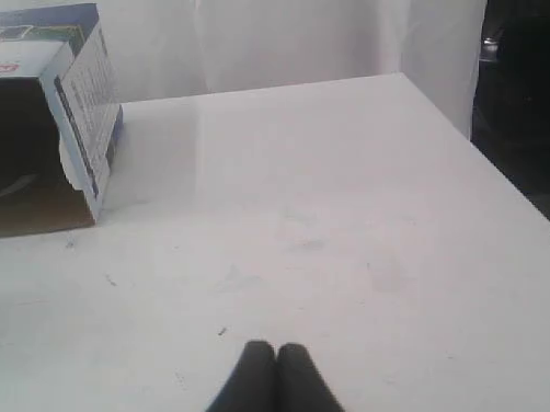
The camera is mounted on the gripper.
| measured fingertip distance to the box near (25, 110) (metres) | 0.376 |
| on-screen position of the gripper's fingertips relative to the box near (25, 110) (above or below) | below |
